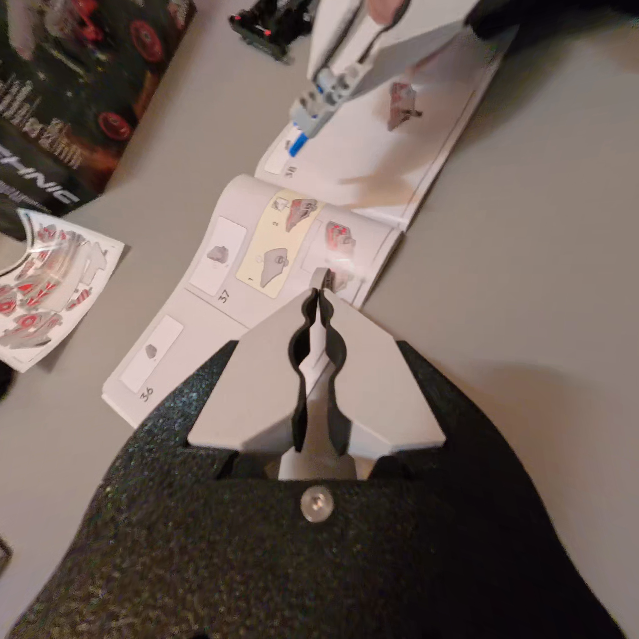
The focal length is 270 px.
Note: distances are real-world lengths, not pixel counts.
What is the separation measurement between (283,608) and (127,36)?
15.92 inches

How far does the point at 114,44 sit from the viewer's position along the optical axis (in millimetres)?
238

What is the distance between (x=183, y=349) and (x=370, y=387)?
150 millimetres

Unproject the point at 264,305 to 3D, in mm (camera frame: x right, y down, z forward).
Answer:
(-36, -9, 177)

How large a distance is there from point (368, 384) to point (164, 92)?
14.49 inches

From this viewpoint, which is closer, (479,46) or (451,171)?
(451,171)

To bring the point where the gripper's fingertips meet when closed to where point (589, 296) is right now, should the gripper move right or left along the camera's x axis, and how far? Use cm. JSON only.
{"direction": "right", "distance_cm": 14.2}

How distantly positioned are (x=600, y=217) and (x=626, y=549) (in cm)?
16.1

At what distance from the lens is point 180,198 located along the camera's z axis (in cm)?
22.7

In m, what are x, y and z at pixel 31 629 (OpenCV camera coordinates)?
(-0.042, 0.046, 0.040)

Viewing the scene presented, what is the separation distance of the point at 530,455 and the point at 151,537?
154mm

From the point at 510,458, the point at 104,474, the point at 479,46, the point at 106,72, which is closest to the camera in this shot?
the point at 510,458

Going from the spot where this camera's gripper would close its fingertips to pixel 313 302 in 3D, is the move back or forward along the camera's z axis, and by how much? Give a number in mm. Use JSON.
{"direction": "back", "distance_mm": 28}

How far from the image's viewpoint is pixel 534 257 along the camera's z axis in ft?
0.500

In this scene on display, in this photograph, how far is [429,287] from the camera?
16.1 cm

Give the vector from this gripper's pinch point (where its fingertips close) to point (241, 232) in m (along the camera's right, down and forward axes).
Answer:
(-0.055, -0.047, 0.037)

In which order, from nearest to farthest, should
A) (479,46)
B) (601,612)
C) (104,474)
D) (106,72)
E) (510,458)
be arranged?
1. (601,612)
2. (510,458)
3. (104,474)
4. (479,46)
5. (106,72)

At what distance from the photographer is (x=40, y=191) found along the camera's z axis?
0.745 ft

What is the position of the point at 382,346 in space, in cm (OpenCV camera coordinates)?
(2.2, 1.0, 9.5)

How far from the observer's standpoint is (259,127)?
0.762 ft

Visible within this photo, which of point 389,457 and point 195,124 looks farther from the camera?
point 195,124

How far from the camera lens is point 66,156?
0.220m

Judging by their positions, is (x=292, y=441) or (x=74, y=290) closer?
(x=292, y=441)

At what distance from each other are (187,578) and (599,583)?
0.541 feet

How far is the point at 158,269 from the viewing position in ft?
0.686

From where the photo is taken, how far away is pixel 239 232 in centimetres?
19.0

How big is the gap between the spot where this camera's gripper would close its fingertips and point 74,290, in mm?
213
